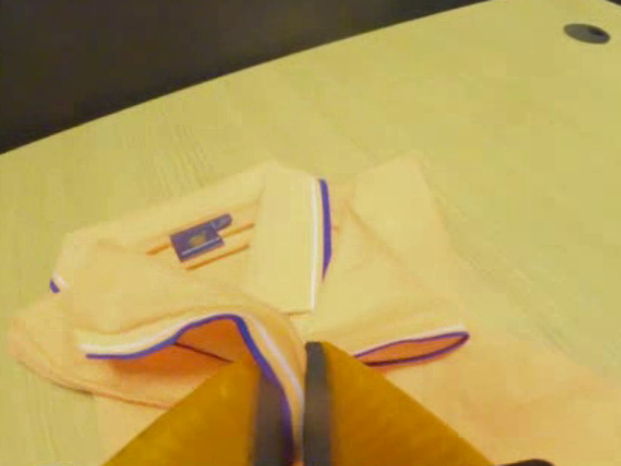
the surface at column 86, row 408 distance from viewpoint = 8.4 inches
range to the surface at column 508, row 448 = 6.8 inches
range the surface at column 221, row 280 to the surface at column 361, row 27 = 14.8 inches
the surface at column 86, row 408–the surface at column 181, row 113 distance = 11.6 inches
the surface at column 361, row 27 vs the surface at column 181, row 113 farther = the surface at column 361, row 27
